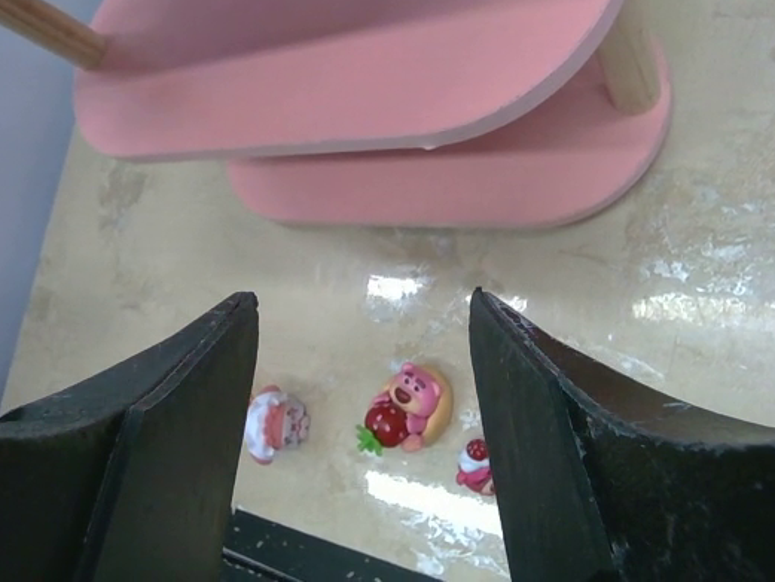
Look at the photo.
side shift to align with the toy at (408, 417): 3 cm to the right
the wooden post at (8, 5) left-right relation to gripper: left
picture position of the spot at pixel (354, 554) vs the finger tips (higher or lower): lower
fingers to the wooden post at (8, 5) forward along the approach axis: 28 cm
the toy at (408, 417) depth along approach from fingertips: 8 cm
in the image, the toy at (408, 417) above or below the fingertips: below
